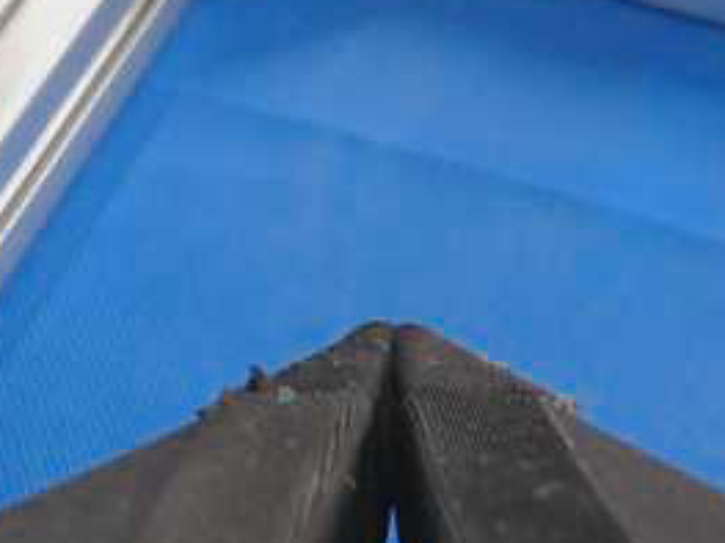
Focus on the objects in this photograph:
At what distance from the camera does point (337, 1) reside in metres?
0.336

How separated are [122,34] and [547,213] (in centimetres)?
8.2

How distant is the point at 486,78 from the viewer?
12.76 inches

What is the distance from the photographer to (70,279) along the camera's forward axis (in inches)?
11.37

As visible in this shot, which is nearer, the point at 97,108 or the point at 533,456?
the point at 533,456

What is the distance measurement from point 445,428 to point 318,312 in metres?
0.171

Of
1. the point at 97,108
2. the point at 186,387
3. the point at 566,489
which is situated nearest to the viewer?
the point at 566,489

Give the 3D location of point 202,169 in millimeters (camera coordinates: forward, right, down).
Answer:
(306, -28, -18)

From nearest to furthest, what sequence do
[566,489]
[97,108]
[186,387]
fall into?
[566,489]
[186,387]
[97,108]

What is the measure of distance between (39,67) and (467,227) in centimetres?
7.6

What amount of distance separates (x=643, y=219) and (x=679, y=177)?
0.48 inches

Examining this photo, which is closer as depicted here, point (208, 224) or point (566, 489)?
point (566, 489)

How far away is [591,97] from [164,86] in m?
0.078

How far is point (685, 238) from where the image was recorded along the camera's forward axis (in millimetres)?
300

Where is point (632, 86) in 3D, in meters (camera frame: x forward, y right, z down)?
(0.324, 0.050, -0.034)

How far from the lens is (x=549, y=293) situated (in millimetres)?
291

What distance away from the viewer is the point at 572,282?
0.293 metres

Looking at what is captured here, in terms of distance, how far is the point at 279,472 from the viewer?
10.3 cm

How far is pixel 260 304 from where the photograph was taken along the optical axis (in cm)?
28.7

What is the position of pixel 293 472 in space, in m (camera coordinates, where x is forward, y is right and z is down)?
(0.103, -0.004, 0.012)

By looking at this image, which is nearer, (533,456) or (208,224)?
(533,456)

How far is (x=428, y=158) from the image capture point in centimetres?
31.0

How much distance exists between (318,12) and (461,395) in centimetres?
21.8
